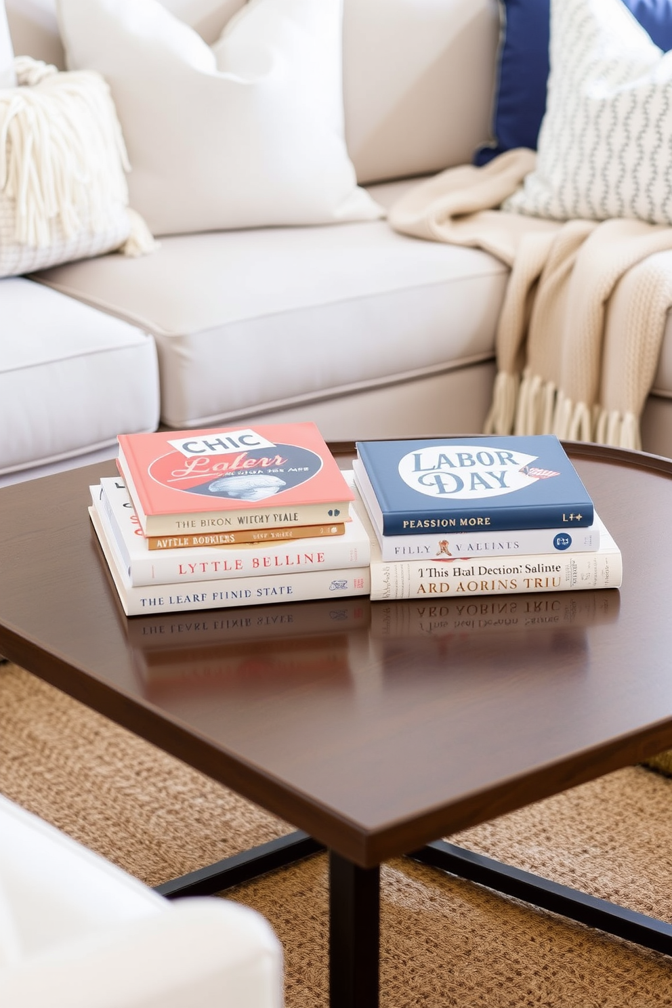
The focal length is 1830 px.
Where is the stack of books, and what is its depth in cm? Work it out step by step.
Location: (229, 520)
Edges: (91, 516), (361, 522)
Apparent span = √((361 − 91)² + (522 − 516)²) = 270 px
Physical span ≈ 26.0 cm
Distance from the camera = focal length × physical span / apparent span = 1830 × 26.0 / 270 = 176.2 cm
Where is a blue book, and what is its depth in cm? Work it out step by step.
Location: (473, 485)
Edges: (363, 477), (586, 491)
Apparent span = √((586 − 363)² + (491 − 477)²) = 223 px
Physical span ≈ 22.3 cm
Distance from the camera = focal length × physical span / apparent span = 1830 × 22.3 / 223 = 183.0 cm
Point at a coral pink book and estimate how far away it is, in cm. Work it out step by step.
Location: (232, 480)
Edges: (121, 474), (345, 480)
Apparent span = √((345 − 121)² + (480 − 474)²) = 224 px
Physical span ≈ 22.1 cm
Distance from the camera = focal length × physical span / apparent span = 1830 × 22.1 / 224 = 180.5 cm
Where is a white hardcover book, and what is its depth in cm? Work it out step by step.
Location: (223, 586)
Edges: (113, 578), (367, 594)
Apparent span = √((367 − 113)² + (594 − 578)²) = 255 px
Physical span ≈ 24.4 cm
Distance from the camera = focal length × physical span / apparent span = 1830 × 24.4 / 255 = 175.1 cm
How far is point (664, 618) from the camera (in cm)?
174.7
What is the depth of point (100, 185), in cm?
292.8
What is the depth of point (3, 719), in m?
2.531
